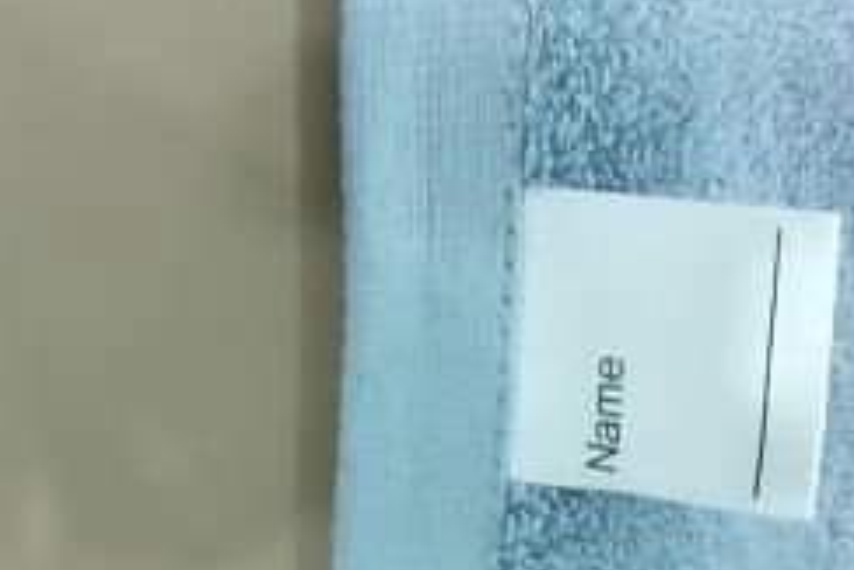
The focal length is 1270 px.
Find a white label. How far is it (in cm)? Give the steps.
Position in the image: (673, 333)
Opposite edges: (518, 339), (829, 366)
Span in the image = sqrt((829 - 518)**2 + (366 - 339)**2) = 312 px
True span ~ 3.2 cm
Distance = focal length * true span / span in the image = 1270 * 3.2 / 312 = 13.0 cm
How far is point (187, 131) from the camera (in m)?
0.118
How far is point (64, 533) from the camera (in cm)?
13.2
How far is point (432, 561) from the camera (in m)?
0.139
